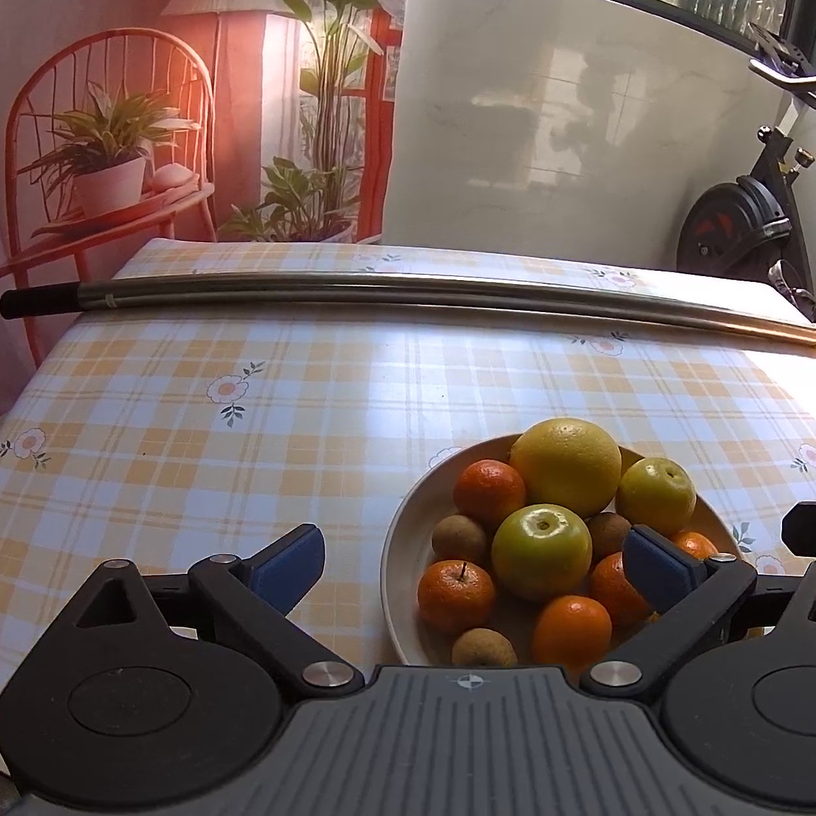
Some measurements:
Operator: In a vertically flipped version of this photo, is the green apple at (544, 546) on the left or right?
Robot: right
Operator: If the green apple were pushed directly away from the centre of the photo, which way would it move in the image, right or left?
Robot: right
